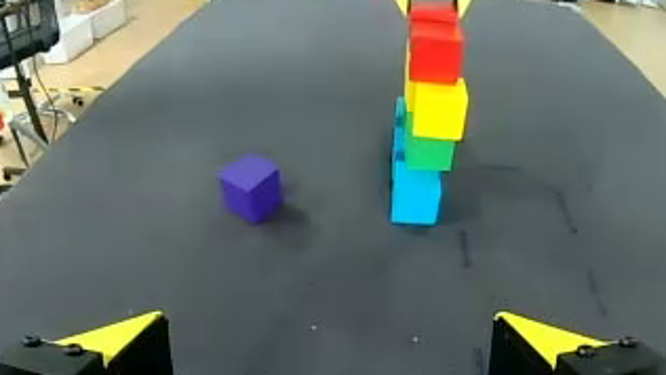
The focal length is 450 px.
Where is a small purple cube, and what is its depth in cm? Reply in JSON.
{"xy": [251, 180], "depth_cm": 28.5}
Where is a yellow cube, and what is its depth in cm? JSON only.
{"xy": [439, 106], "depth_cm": 25.7}
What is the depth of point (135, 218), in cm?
29.8
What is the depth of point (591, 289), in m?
0.241
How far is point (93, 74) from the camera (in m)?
2.372
